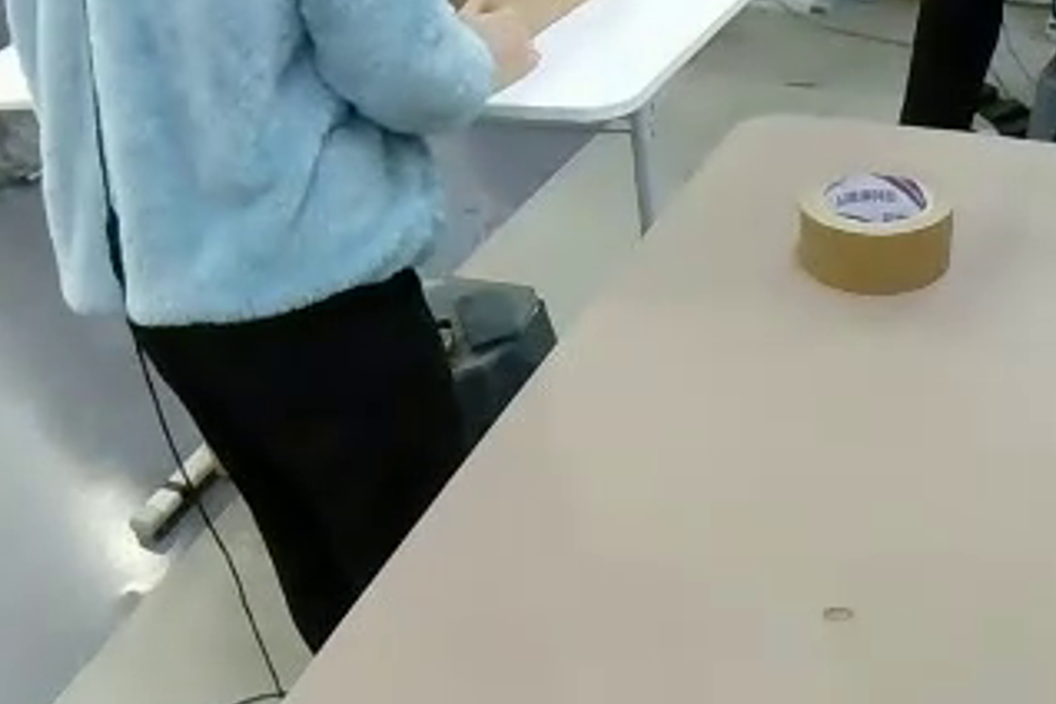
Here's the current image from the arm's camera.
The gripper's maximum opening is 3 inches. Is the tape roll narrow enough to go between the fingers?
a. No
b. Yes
a
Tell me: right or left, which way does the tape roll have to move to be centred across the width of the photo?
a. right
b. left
b
